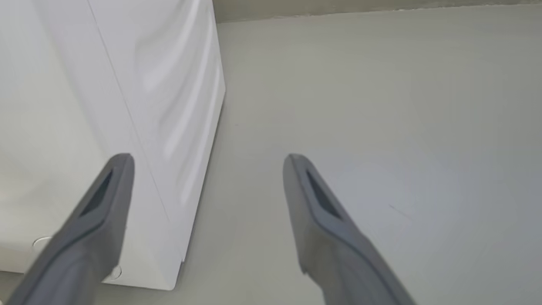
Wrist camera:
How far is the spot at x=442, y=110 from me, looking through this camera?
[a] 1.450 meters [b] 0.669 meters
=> b
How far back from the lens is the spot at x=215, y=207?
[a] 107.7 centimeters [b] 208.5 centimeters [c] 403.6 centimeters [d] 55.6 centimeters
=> d
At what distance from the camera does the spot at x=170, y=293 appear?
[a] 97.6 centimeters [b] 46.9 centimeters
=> b
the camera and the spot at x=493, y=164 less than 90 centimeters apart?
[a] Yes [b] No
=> a
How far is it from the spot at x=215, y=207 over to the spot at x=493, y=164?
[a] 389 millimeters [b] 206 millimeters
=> a
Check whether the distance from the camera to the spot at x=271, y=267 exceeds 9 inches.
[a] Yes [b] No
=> a
